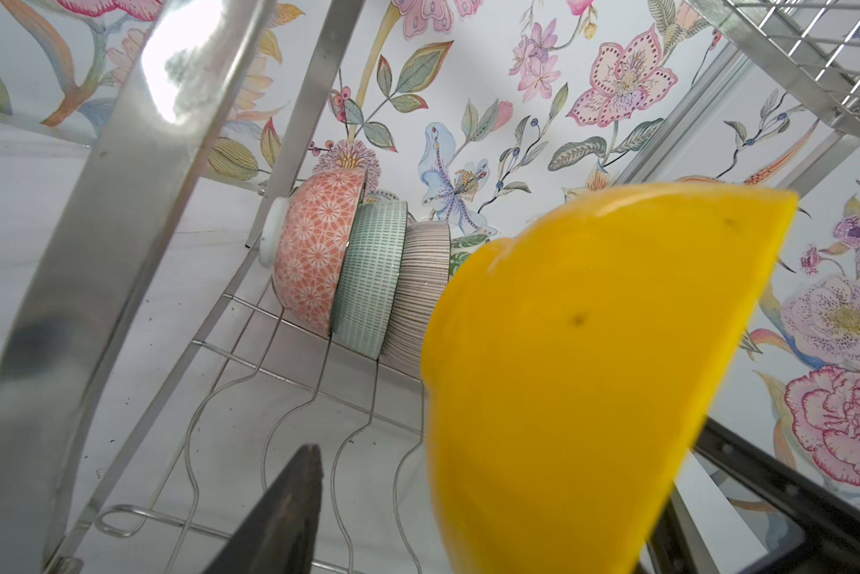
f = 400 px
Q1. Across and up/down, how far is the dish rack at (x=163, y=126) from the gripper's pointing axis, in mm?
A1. Shift 59 mm left and 69 mm up.

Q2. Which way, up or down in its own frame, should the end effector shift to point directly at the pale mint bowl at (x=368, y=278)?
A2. Move down.

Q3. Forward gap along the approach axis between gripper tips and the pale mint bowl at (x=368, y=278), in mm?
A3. The pale mint bowl at (x=368, y=278): 154 mm.

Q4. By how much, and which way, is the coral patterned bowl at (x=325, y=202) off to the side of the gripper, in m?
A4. 0.058 m left or so.

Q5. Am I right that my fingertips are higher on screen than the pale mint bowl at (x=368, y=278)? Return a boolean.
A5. False.

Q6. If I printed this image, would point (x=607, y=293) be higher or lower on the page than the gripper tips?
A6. Point (x=607, y=293) is higher in the image.

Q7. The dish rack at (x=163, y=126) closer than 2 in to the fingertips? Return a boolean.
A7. False

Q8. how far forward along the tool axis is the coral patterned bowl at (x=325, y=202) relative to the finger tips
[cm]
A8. Close to 17.1 cm.

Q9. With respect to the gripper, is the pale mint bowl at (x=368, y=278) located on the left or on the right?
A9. Left, that's it.

